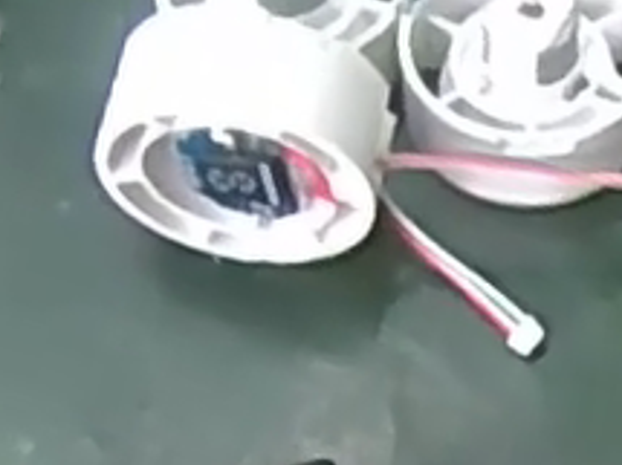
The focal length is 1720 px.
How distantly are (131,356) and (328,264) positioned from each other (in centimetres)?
4.4

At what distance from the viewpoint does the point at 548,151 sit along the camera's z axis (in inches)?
13.66

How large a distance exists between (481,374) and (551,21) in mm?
75

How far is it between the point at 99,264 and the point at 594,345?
0.10 metres

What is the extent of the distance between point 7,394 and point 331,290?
0.219 ft

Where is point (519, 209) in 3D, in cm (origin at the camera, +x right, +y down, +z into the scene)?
(4.4, -0.5, 36.1)

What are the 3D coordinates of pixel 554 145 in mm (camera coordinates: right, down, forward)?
(49, -18, 347)

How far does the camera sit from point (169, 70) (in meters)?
0.34

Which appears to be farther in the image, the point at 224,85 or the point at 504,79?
the point at 504,79

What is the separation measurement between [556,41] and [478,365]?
0.07 metres

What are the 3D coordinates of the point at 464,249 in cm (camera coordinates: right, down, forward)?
(3.2, 0.4, 35.6)

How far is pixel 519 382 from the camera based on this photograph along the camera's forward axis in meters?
0.34

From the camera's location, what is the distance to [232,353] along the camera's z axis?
352 millimetres

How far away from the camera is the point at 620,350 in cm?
34.4

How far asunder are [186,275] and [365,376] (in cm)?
4.5

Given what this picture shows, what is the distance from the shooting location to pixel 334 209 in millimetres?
345

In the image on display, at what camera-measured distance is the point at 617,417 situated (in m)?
0.34

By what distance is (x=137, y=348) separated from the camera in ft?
1.17

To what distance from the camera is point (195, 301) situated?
0.36 m
